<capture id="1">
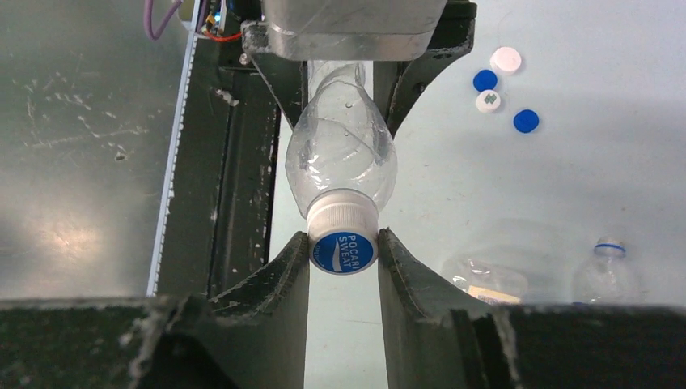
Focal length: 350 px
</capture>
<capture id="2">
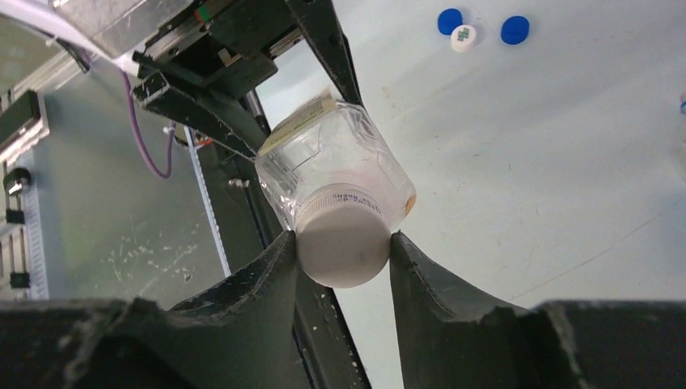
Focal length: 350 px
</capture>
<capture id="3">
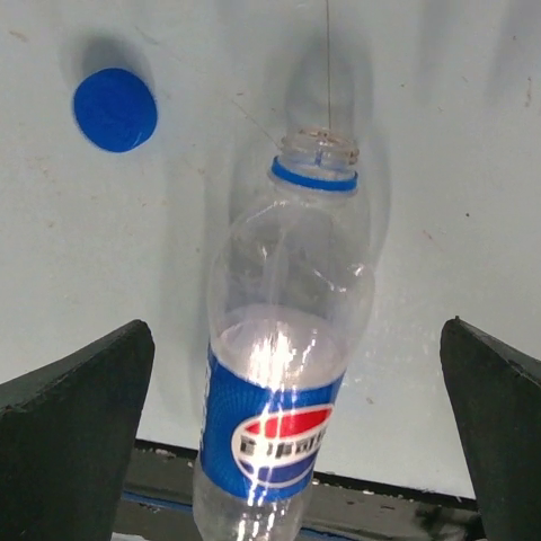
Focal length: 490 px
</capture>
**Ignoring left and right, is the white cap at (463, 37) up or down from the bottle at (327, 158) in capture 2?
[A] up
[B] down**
[A] up

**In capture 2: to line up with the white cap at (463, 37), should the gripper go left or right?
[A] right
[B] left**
[A] right

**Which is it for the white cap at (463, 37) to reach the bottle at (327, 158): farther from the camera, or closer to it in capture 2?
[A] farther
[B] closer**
[B] closer

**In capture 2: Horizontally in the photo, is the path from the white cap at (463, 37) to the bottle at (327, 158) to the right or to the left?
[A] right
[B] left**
[B] left

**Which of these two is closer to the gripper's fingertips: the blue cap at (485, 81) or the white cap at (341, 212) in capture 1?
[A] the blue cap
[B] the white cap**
[B] the white cap

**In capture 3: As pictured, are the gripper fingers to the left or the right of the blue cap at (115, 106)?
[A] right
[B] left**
[A] right

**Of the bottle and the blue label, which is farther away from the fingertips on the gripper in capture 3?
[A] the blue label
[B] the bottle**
[A] the blue label

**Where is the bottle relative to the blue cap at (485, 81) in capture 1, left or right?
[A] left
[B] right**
[A] left

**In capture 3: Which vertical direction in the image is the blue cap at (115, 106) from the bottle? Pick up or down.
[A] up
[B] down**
[A] up

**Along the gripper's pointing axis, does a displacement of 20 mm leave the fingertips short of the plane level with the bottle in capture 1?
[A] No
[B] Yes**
[B] Yes

